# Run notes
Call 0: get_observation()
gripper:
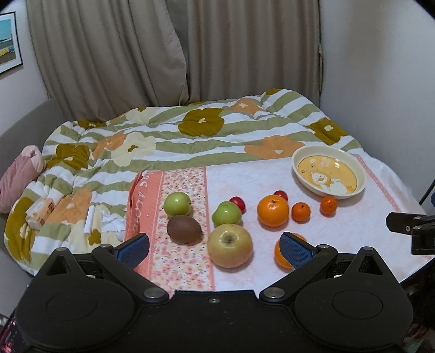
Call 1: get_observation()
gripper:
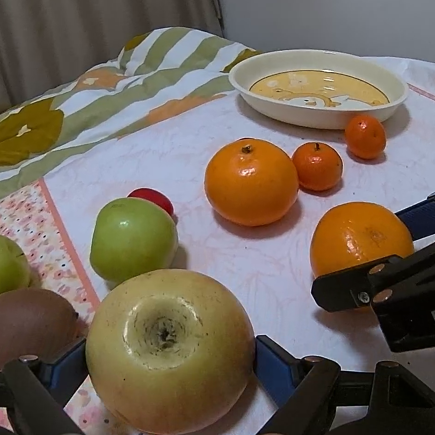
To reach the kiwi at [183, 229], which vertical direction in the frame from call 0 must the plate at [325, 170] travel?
Down
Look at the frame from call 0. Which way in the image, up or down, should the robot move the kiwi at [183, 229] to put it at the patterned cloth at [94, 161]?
Up
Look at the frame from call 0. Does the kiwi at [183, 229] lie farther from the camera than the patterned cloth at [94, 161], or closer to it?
Closer
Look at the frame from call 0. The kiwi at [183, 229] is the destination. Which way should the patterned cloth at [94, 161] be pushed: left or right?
Right
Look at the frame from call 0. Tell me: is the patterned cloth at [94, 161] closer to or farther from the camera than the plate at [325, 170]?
Farther
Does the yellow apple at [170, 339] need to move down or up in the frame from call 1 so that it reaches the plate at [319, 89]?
Up
